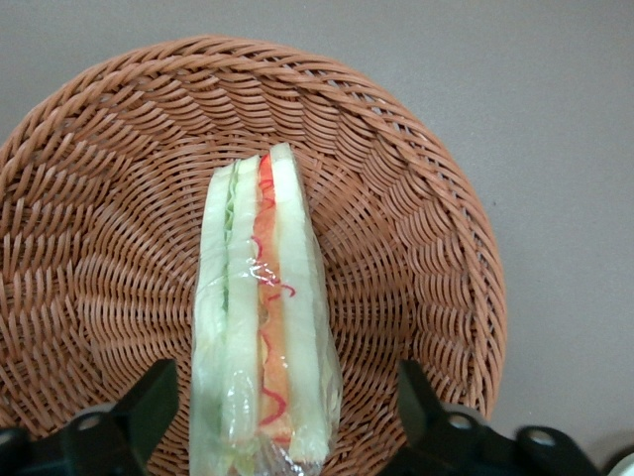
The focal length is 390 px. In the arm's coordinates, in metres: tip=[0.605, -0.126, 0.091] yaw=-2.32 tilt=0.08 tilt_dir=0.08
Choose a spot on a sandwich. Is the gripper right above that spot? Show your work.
Sandwich: at (262, 317)
Spot straight below the gripper: (291, 366)
Error right in the picture ≈ -0.010 m
Error up in the picture ≈ 0.025 m
Picture right, in the arm's axes = (cos(yaw), sin(yaw)) = (cos(-2.32), sin(-2.32)) = (-0.681, -0.732)
Picture up, in the arm's axes = (-sin(yaw), cos(yaw)) = (0.732, -0.681)
Move = error right × picture right + error up × picture up = -0.010 × (-0.681, -0.732) + 0.025 × (0.732, -0.681) = (0.025, -0.010) m
Target = tip + move = (0.605, -0.126) + (0.025, -0.010) = (0.630, -0.136) m
Length of the move = √(0.025² + (-0.010)²) = 0.027 m
Lined up (within 0.02 m)? 0.027 ≥ 0.02, so no
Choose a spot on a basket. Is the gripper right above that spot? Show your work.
Basket: at (416, 238)
Spot straight below the gripper: (291, 366)
Error right in the picture ≈ 0.063 m
Error up in the picture ≈ 0.048 m
Picture right, in the arm's axes = (cos(yaw), sin(yaw)) = (cos(-2.32), sin(-2.32)) = (-0.681, -0.732)
Picture up, in the arm's axes = (-sin(yaw), cos(yaw)) = (0.732, -0.681)
Move = error right × picture right + error up × picture up = 0.063 × (-0.681, -0.732) + 0.048 × (0.732, -0.681) = (-0.008, -0.079) m
Target = tip + move = (0.605, -0.126) + (-0.008, -0.079) = (0.597, -0.205) m
Length of the move = √((-0.008)² + (-0.079)²) = 0.079 m
Lined up (within 0.02 m)? 0.079 ≥ 0.02, so no
